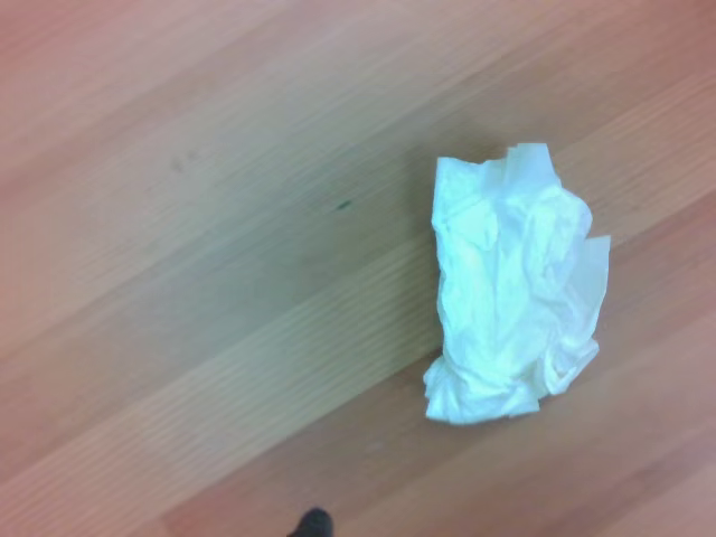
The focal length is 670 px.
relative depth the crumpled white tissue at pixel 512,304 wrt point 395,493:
-33 mm
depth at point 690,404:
253 mm
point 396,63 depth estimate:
253 mm
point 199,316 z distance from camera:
244 mm
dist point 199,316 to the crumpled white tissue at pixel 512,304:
112 mm
